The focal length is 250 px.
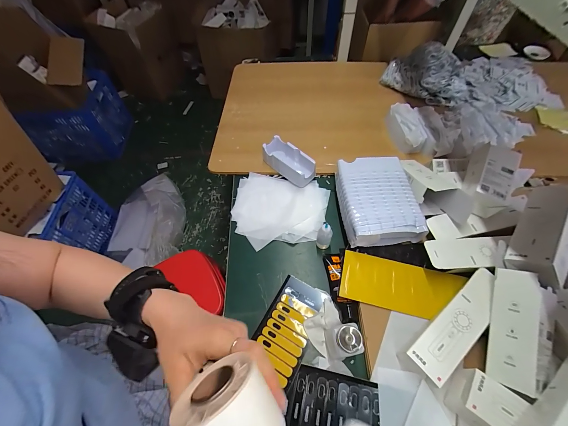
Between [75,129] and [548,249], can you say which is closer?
[548,249]

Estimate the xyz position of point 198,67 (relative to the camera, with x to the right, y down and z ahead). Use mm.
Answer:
(-780, -1330, 2270)

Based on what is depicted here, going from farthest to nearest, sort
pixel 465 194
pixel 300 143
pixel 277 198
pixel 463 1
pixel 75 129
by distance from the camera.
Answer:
pixel 75 129
pixel 463 1
pixel 300 143
pixel 277 198
pixel 465 194

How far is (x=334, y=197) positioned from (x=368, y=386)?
1.437 ft

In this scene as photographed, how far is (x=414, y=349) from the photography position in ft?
1.391

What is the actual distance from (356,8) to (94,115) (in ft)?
5.057

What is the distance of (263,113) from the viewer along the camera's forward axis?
89.7 centimetres

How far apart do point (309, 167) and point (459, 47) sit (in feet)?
3.440

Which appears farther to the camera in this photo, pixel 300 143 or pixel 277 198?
pixel 300 143

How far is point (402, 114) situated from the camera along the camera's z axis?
0.753 meters

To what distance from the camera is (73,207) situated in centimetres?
117.8

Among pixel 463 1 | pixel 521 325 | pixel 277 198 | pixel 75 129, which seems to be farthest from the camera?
pixel 75 129

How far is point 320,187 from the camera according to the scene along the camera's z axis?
28.18 inches

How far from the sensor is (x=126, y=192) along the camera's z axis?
1.596m

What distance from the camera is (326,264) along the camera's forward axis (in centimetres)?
59.3

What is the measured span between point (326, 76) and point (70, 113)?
1.478 metres

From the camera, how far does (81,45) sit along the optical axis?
1.314m

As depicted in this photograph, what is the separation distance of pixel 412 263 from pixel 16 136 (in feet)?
4.373

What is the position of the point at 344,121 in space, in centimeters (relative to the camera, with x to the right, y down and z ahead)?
(20.6, -31.1, 84.4)

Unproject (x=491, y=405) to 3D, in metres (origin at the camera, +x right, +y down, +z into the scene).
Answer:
(0.318, 0.296, 0.380)

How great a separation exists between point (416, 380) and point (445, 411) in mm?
57

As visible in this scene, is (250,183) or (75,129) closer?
(250,183)

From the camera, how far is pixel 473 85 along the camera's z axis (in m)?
0.912
